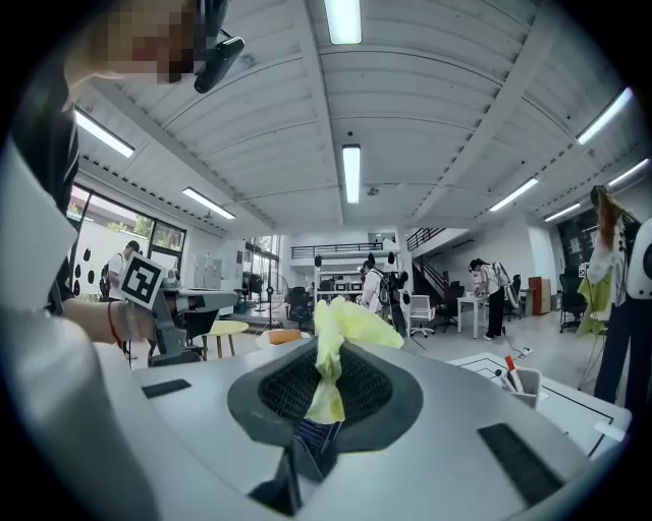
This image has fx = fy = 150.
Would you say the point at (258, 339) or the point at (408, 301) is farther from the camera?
The point at (408, 301)

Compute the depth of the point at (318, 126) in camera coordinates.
4.8 feet

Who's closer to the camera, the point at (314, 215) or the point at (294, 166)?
The point at (294, 166)

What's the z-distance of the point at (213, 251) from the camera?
13.2 feet

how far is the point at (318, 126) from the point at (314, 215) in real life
7.6 feet

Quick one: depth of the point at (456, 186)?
7.4 feet

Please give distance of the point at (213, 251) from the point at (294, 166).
12.2 feet

